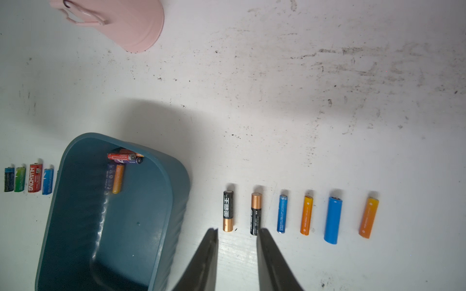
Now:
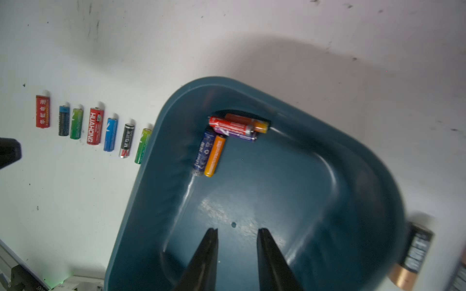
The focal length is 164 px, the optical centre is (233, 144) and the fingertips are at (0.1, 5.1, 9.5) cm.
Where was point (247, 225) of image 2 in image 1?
[145, 222]
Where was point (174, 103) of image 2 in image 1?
[69, 150]
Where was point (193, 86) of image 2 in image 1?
[77, 140]
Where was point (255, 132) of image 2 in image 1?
[138, 157]
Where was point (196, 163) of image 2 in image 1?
[105, 186]
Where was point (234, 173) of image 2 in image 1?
[132, 187]
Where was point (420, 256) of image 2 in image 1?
[227, 207]
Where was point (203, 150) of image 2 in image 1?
[108, 176]
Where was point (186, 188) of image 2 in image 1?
[103, 206]
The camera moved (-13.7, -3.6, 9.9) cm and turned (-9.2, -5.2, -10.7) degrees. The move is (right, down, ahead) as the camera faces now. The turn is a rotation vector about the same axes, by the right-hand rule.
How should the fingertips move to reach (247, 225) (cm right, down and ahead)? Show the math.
Same point in image 1: (145, 222)
Lens distortion: small
Corrected for the turn = (145, 222) rotated by (9.2, 5.2, 10.7) degrees = (158, 175)
Shift in x = 158 − 247 = -89 px
Pixels from centre = 158 − 233 = -75 px
Depth = (focal length × move right − pixels from centre × move ahead) / shift = (164 × (-13.7) − (-75) × 9.9) / (-89) = (-2246.8 − (-742.5)) / (-89) = -1504.3 / (-89) = 16.9 cm
Right of the camera ≈ 1.5 cm
Down from the camera ≈ 7.8 cm
Offset = (right, down, depth) − fingertips = (1.5, 7.8, 16.9) − (0.1, 5.1, 9.5) = (1.4, 2.7, 7.4) cm
Is that point where the fingertips would close? no
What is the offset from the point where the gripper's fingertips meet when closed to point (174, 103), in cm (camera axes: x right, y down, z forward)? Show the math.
Same point in image 1: (69, 150)
Lens distortion: small
Corrected for the turn = (69, 150) rotated by (9.2, 5.2, 10.7) degrees = (97, 97)
Shift in x = 97 − 174 = -77 px
Pixels from centre = 97 − 233 = -136 px
Depth = (focal length × move right − pixels from centre × move ahead) / shift = (164 × (-13.7) − (-136) × 9.9) / (-77) = (-2246.8 − (-1346.4)) / (-77) = -900.4 / (-77) = 11.7 cm
Right of the camera = (x − centre x) × depth / focal length = (174 − 233) × 11.7 / 164 = -4.2 cm
Down from the camera = (y − centre y) × depth / focal length = (103 − 144) × 11.7 / 164 = -2.9 cm
Offset = (right, down, depth) − fingertips = (-4.2, -2.9, 11.7) − (0.1, 5.1, 9.5) = (-4.3, -8.0, 2.2) cm
Is that point where the fingertips would close? no
